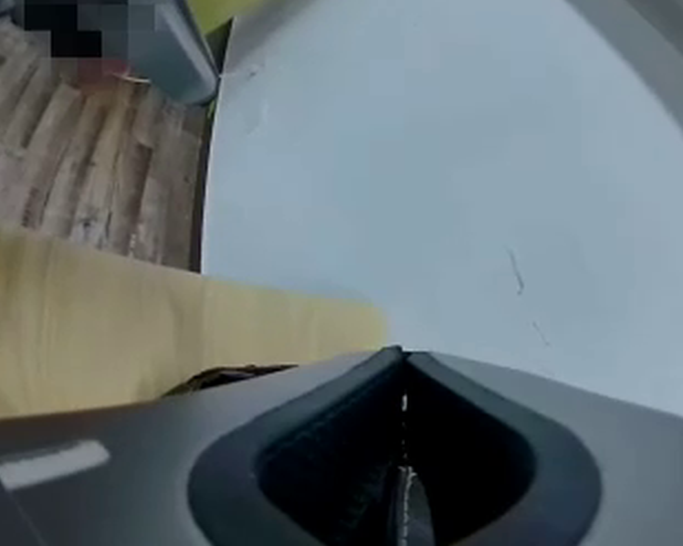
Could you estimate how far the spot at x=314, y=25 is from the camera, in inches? Approximately 38.8 inches
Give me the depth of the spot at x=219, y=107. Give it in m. Approximately 1.321 metres
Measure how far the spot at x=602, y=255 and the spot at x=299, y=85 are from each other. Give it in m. Approximately 0.958 metres
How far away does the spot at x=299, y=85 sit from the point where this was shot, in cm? Approximately 95.5 centimetres
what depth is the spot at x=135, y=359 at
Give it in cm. Approximately 29.6 centimetres
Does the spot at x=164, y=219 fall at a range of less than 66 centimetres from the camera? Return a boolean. False
